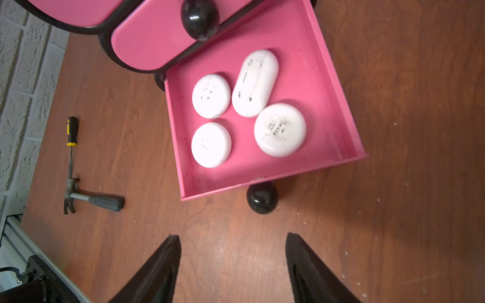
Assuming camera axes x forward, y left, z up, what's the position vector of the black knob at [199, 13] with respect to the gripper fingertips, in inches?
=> [1.2, 1.1, 5.7]
